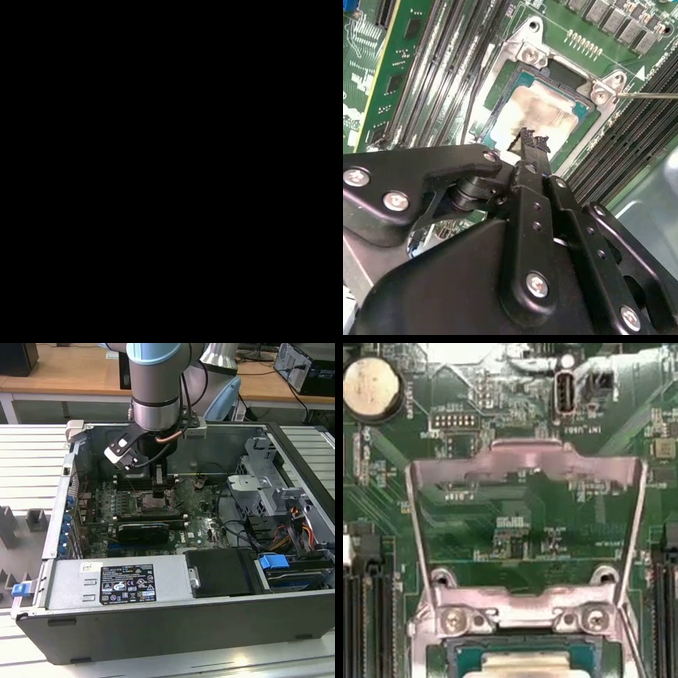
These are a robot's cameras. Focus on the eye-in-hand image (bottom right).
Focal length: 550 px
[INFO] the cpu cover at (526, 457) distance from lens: 7.3 inches
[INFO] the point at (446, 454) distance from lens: 7.3 inches
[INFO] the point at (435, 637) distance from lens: 7.1 inches
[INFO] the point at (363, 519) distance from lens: 7.4 inches
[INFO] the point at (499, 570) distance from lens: 7.3 inches
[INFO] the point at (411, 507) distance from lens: 7.3 inches
